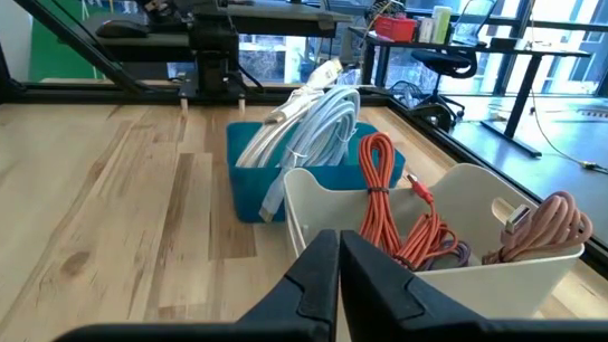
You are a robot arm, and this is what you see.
Input: Which is farther away in this picture, the spot at (x=590, y=186) or the white bin at pixel (x=435, y=259)? Return JSON.
Output: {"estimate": "spot at (x=590, y=186)"}
Input: Depth of the spot at (x=586, y=262) from the viewer? Give it in m. Roughly is fine. Return JSON.
Output: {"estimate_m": 0.4}
Input: Quick sanity check: the spot at (x=531, y=81) more than 1.8 m out from the camera? Return JSON.
Output: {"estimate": true}
Input: I'd like the distance from the camera to the spot at (x=174, y=164). Give it in m. Roughly is fine. Return JSON.
Output: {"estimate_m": 0.5}
Input: I need to know which of the spot at (x=30, y=120) and the spot at (x=474, y=13) is farther from the camera. Return JSON.
Output: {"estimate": "spot at (x=474, y=13)"}
Input: Quick check: how far is the white bin at pixel (x=435, y=259) from the spot at (x=586, y=262)? Give it in m. Roughly is fine. Return JSON.
Output: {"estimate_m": 0.2}
